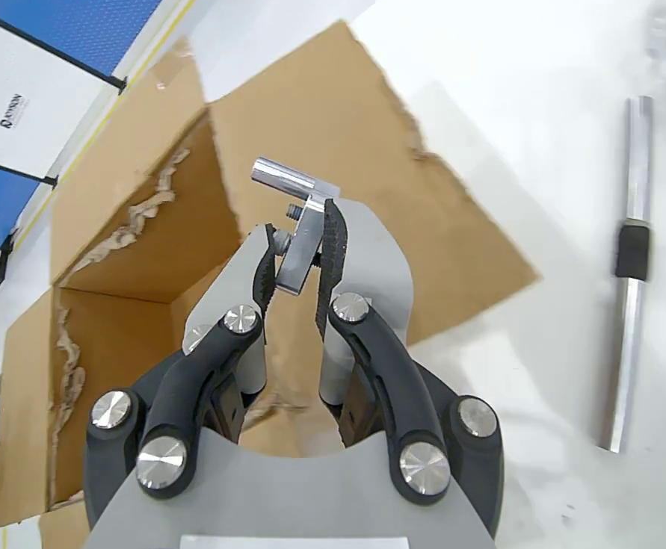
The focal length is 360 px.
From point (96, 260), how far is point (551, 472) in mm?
440

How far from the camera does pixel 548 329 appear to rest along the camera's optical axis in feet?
0.857

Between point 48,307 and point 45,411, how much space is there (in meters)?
0.113

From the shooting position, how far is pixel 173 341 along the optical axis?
48.5 centimetres

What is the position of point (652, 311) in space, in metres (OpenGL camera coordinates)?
(0.199, -0.024, -0.228)

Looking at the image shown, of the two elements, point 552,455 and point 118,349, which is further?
point 118,349

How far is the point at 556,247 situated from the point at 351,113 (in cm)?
17.8

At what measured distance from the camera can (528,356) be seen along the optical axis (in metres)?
0.267

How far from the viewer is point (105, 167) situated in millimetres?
350

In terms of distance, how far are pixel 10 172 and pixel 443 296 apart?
4.303 meters

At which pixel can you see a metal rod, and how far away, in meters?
(633, 275), 0.224 meters

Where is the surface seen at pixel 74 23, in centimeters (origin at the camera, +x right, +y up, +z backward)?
(-186.7, 177.4, -213.3)

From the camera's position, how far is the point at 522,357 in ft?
0.882

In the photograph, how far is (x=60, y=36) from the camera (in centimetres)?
217.0

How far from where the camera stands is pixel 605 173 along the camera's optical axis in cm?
24.6

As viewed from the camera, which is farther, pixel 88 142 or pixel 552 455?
pixel 88 142

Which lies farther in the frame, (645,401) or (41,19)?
(41,19)

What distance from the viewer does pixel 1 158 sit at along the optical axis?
2.842 meters

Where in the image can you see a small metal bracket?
(297, 244)
